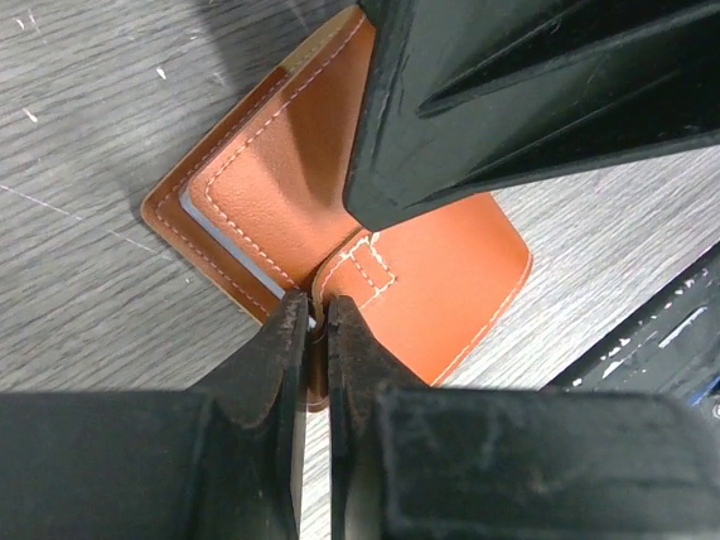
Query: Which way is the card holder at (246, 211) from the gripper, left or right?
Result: Going by the photo, left.
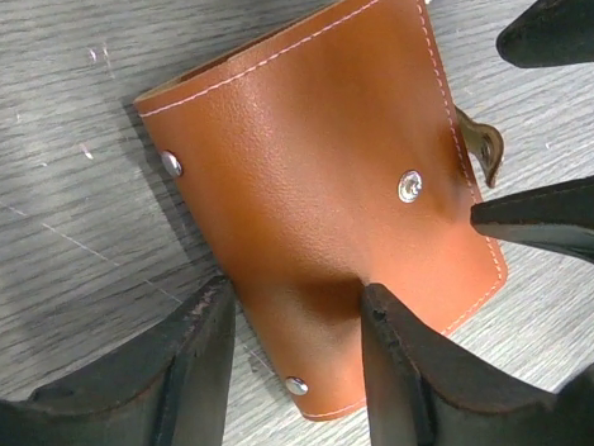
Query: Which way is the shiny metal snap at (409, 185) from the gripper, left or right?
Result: Going by the photo, right.
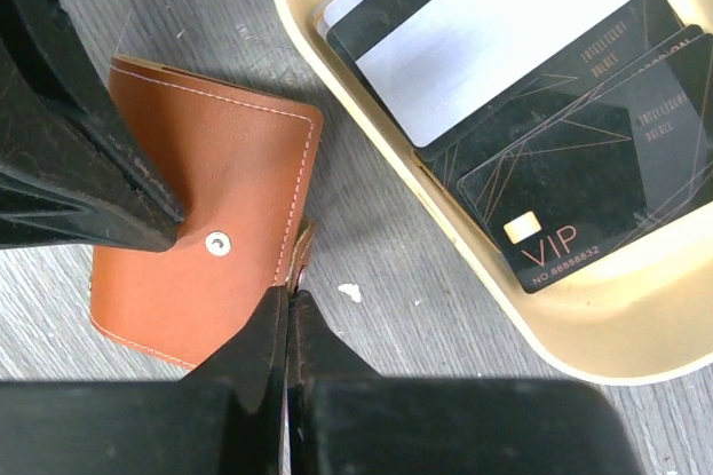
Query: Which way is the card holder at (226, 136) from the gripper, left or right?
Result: Going by the photo, left.
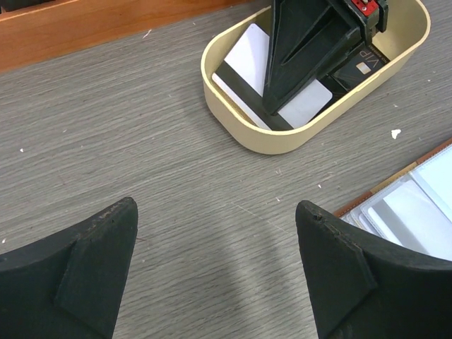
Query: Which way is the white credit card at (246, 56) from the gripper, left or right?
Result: Going by the photo, right.
